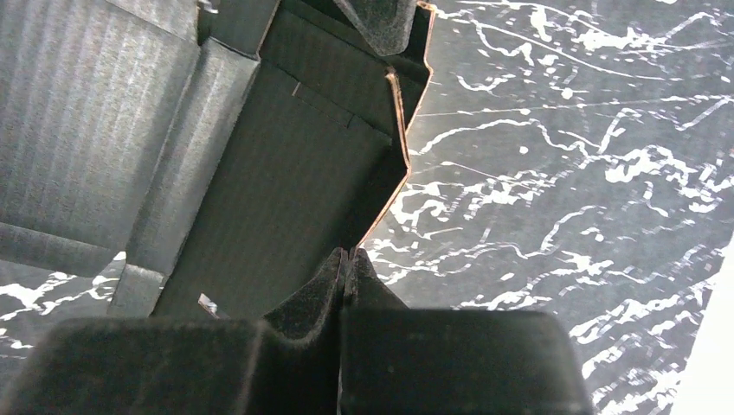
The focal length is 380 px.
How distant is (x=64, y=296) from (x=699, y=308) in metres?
0.583

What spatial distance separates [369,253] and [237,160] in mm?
105

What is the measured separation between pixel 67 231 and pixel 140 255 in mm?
34

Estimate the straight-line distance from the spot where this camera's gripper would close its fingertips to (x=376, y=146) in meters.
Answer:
0.046

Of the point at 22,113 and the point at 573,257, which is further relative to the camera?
the point at 573,257

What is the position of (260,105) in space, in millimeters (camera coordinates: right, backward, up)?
(-51, -178, 50)

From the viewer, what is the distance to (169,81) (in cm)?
17.3

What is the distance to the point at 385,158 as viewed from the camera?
0.505 ft

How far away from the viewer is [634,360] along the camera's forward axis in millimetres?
410

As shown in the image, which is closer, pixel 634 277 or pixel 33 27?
pixel 33 27

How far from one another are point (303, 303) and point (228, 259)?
12.4 cm

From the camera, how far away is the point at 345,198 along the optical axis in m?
0.163

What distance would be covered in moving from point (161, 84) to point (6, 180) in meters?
0.082

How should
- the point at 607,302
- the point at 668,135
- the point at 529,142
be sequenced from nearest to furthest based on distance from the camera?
the point at 529,142 < the point at 668,135 < the point at 607,302

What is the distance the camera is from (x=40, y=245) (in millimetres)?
183

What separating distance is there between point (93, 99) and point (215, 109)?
52 millimetres

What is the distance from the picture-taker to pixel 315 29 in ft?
0.522

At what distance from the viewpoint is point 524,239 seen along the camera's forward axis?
0.292 metres

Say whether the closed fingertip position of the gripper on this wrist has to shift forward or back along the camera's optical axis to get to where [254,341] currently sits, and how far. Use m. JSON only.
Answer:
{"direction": "back", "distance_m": 0.114}

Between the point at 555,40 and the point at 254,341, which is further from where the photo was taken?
the point at 555,40

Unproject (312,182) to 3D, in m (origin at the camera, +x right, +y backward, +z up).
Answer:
(-0.025, -0.171, 0.013)

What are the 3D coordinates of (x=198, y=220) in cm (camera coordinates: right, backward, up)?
(-9.2, -20.3, -0.5)

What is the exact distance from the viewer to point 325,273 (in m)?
0.113

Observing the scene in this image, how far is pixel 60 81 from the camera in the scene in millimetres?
161

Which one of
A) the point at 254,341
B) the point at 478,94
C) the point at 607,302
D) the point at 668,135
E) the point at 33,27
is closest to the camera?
the point at 254,341

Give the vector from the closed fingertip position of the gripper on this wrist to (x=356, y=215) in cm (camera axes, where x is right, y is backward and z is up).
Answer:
(0.3, -1.1, 1.6)

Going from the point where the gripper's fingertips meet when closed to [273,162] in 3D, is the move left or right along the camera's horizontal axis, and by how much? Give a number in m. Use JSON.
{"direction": "left", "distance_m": 0.037}
